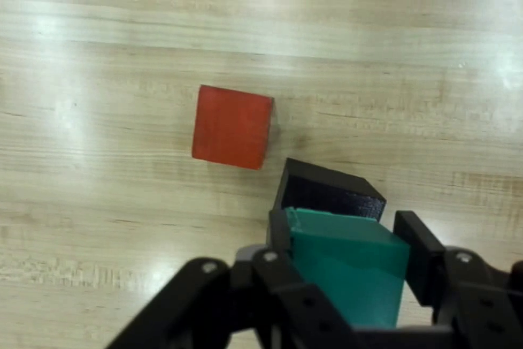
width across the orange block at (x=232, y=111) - 0.05 metres
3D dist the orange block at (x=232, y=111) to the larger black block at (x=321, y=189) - 0.08 metres
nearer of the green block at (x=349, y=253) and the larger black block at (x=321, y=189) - The green block
